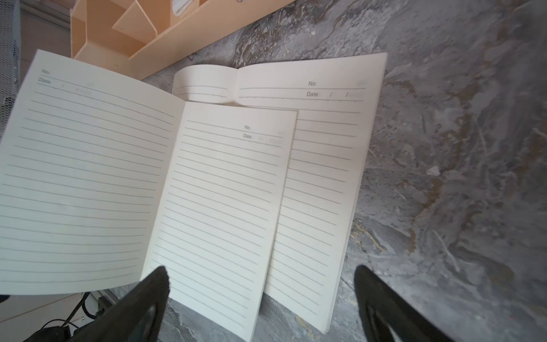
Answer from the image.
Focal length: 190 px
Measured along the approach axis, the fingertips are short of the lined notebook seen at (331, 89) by 104mm.
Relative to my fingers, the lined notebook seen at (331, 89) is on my right.
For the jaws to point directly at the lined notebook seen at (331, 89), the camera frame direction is up.
